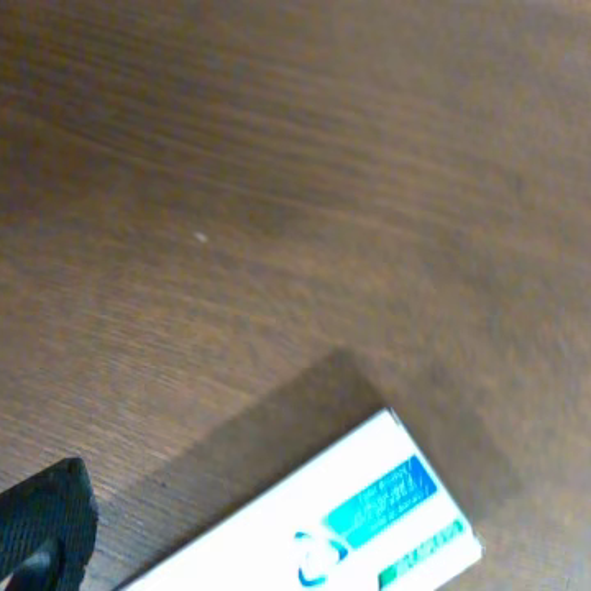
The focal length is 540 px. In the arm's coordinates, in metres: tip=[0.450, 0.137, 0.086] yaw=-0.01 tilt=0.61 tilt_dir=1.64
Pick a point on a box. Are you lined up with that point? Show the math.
Box: pixel (357, 526)
Going straight down, the gripper lands at: (365, 439)
Gap right in the image: about -0.003 m
Gap up in the image: about -0.026 m
Image right, in the arm's axes = (cos(yaw), sin(yaw)) = (cos(-0.01), sin(-0.01)) = (1.000, -0.010)
Image up, in the arm's axes = (-sin(yaw), cos(yaw)) = (0.010, 1.000)
Move = gap right * image right + gap up * image up = -0.003 * (1.000, -0.010) + (-0.026) * (0.010, 1.000) = (-0.003, -0.026) m
New position = tip + move = (0.450, 0.137) + (-0.003, -0.026) = (0.447, 0.111) m
Distance to move = sqrt((-0.003)^2 + (-0.026)^2) = 0.026 m
Lined up (within 0.02 m)? 0.026 >= 0.02, so no
